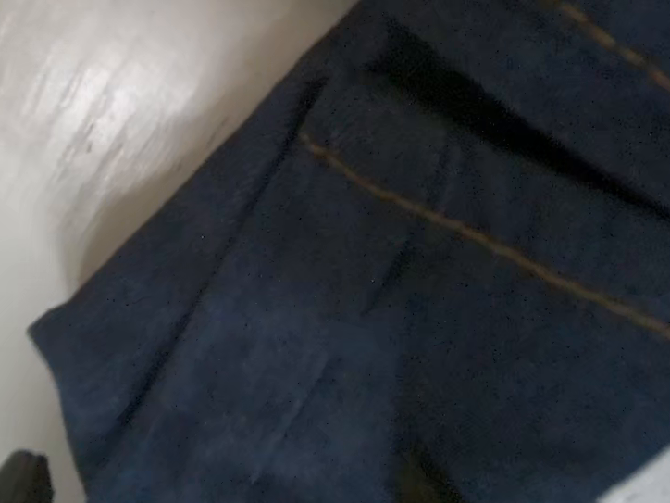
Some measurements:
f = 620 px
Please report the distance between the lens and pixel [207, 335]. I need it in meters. Approximately 0.112 m.
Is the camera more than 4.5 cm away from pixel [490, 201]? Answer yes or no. yes
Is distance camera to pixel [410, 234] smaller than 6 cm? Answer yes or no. no
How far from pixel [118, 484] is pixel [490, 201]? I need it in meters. It comes to 0.084 m.
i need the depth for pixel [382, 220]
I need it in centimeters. It's 10.3 cm away.
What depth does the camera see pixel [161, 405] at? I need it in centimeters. Close to 11.7 cm.
